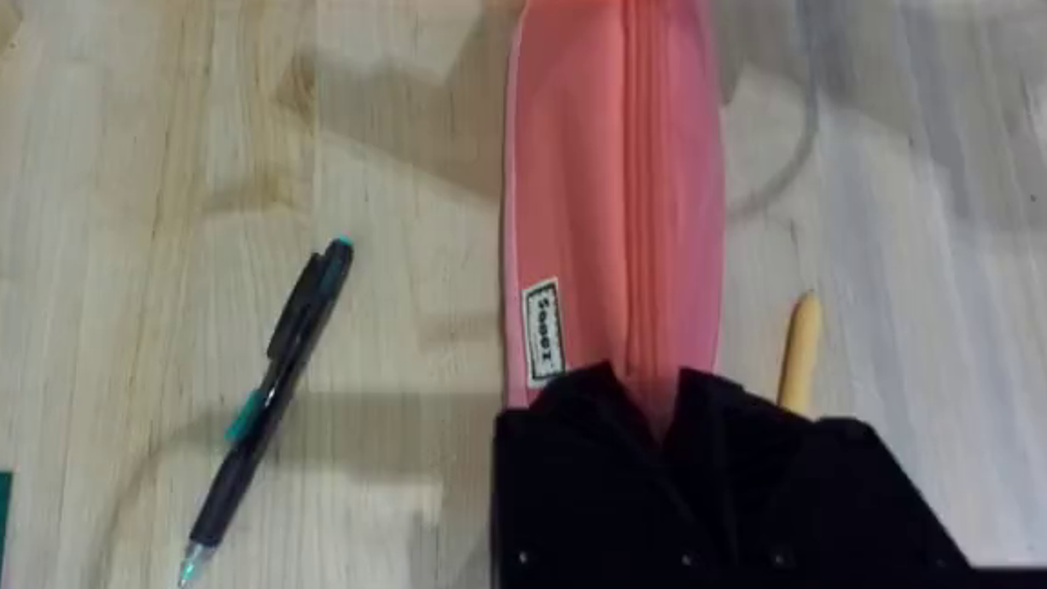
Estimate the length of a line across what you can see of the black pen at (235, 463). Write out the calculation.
Real size ≈ 14.7 cm
Edges: (178, 586), (341, 239)
Apparent size = √((341 − 178)² + (586 − 239)²) = 383 px
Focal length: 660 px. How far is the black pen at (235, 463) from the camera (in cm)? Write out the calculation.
Distance from the camera = focal length × real size ÷ apparent size = 660 × 14.7 ÷ 383 = 25.3 cm
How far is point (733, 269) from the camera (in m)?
0.29
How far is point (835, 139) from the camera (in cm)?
30.6
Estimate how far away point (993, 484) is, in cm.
27.6
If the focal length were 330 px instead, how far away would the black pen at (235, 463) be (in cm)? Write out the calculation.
Distance from the camera = focal length × real size ÷ apparent size = 330 × 14.7 ÷ 383 = 12.7 cm
